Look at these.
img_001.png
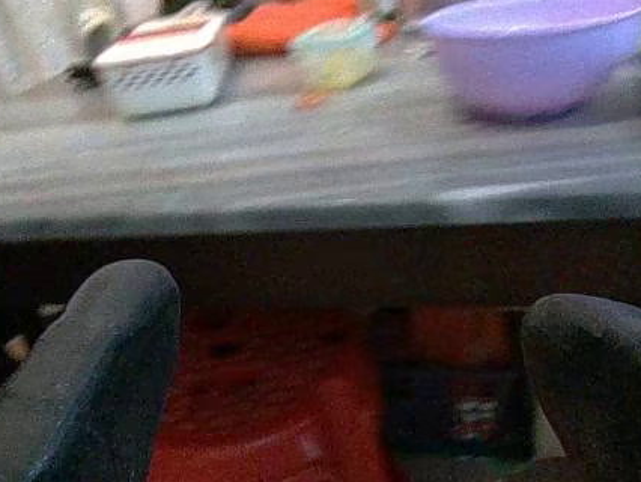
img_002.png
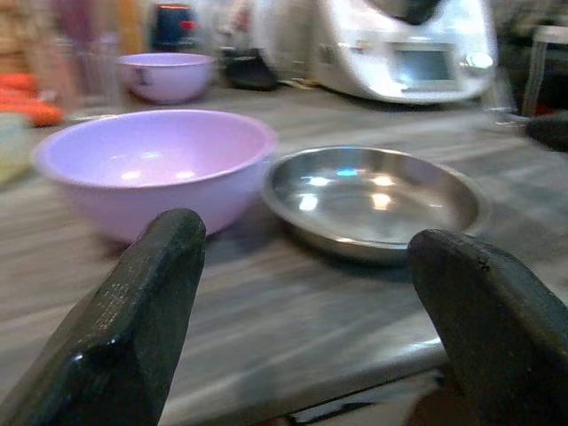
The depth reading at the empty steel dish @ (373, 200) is 28.8 cm.
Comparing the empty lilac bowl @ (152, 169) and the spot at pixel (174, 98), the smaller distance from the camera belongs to the empty lilac bowl @ (152, 169).
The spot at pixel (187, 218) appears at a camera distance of 9.1 cm.
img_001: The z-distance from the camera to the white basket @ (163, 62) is 51.9 cm.
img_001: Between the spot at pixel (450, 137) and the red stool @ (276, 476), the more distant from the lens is the red stool @ (276, 476).
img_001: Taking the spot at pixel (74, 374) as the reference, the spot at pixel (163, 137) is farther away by 42.5 cm.
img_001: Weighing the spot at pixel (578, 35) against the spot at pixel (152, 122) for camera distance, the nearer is the spot at pixel (578, 35).
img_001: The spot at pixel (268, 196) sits 35.5 cm from the camera.
